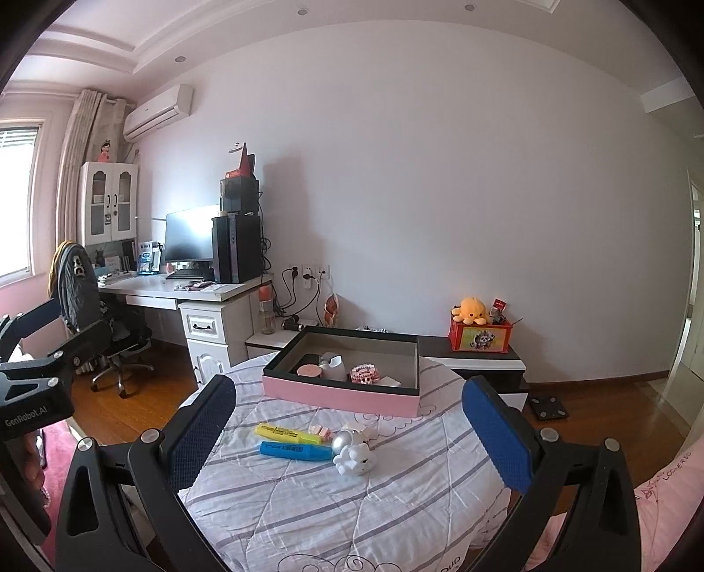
What depth does the camera see the yellow plush at <473, 310> at?
a: 235.6 centimetres b: 69.4 centimetres c: 127.9 centimetres
-> c
Work out how far the silver ball at <343, 440> is from the camera's viewpoint.
a: 23.2 centimetres b: 32.7 centimetres c: 16.5 centimetres
-> b
The low cabinet at <475, 357> is it farther from camera than the yellow highlighter at <286, 434>?
a: Yes b: No
-> a
Of the white figurine at <354, 460> and the small pink eraser at <323, 433>, which is a longer way from the camera?
a: the small pink eraser b: the white figurine
-> a
How far back from the lens is the striped quilt at <335, 506>?
a: 25.0 centimetres b: 6.1 centimetres c: 9.8 centimetres d: 15.7 centimetres
-> a
how far the silver ball at <343, 440> from the small pink eraser at <323, 433>
a: 4.7 centimetres b: 2.2 centimetres c: 9.9 centimetres
-> a
Please identify which of the spot at <317, 353> and the spot at <555, 330> is nearest the camera.
a: the spot at <317, 353> b: the spot at <555, 330>
-> a
